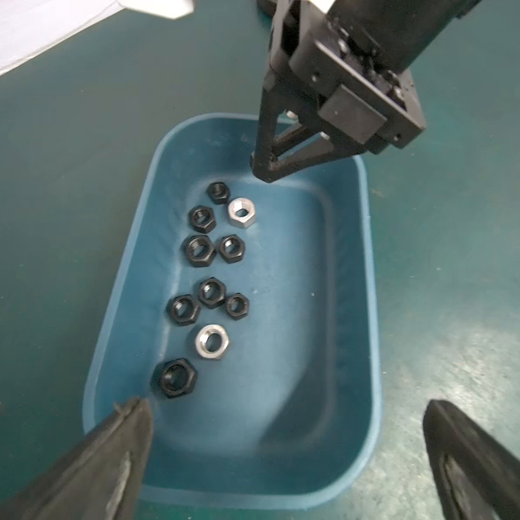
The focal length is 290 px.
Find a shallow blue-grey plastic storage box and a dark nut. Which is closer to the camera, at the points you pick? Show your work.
Shallow blue-grey plastic storage box: pixel (268, 439), depth ≈ 20.4 cm
Dark nut: pixel (198, 248), depth ≈ 25.6 cm
Compare the depths: 20.4 < 25.6
Closer: shallow blue-grey plastic storage box
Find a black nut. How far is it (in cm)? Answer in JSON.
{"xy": [230, 248], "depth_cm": 25.8}
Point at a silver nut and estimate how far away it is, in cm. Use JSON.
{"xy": [242, 208], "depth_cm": 27.6}
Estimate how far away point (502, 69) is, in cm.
39.4
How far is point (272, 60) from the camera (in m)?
0.14
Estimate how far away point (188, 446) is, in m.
0.20
